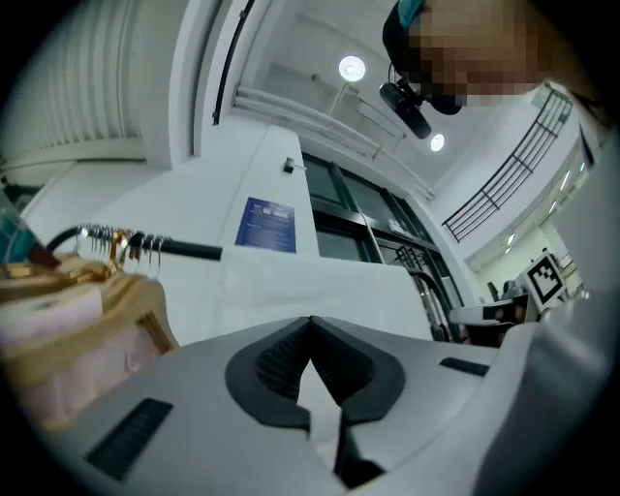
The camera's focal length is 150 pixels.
[INFO] pixel (x=211, y=289) distance from viewpoint (feet): 1.6
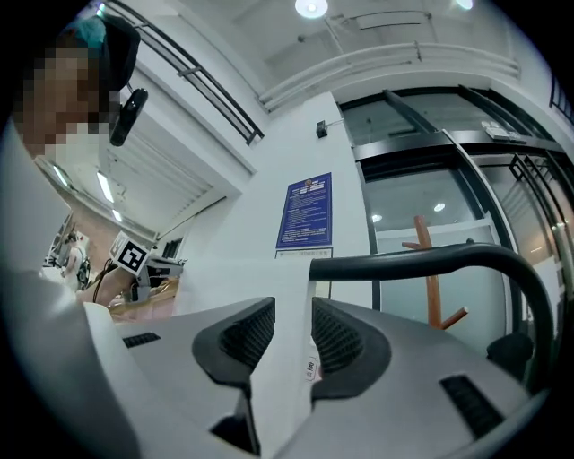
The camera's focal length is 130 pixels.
[INFO] pixel (x=293, y=249) distance from viewpoint (feet): 2.1
